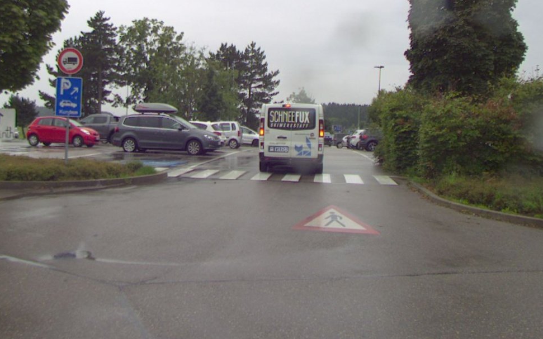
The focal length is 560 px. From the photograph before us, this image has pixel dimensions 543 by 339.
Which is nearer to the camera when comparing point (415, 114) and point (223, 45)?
point (415, 114)

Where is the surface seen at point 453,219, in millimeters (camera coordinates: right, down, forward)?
(2658, 691, 8815)

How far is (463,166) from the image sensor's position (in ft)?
42.7

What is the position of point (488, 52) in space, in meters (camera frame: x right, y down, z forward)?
(6.72, -3.59, 18.32)

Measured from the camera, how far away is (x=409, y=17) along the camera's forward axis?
19989mm

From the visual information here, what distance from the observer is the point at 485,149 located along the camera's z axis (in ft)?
41.7

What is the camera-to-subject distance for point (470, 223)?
28.0 ft

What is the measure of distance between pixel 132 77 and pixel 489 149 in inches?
2302

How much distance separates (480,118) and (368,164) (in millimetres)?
7490

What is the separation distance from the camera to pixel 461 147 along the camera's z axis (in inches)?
494

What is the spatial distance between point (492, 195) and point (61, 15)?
1032 cm

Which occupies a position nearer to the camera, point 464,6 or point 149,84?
point 464,6

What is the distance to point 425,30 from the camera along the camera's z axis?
60.7 feet

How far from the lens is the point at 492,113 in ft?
41.0

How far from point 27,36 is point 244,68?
54609 millimetres

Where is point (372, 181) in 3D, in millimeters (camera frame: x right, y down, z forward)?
(2379, 257, 13893)

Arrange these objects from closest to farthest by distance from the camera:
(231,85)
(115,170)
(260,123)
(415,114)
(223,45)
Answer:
1. (115,170)
2. (260,123)
3. (415,114)
4. (231,85)
5. (223,45)

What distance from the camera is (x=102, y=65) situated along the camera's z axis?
62.8m

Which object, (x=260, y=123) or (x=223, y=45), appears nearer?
(x=260, y=123)

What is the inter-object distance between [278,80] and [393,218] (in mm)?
60957

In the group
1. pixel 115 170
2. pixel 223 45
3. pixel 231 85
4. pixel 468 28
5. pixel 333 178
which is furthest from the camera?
pixel 223 45

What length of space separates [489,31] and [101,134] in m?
22.2

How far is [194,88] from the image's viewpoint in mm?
58525
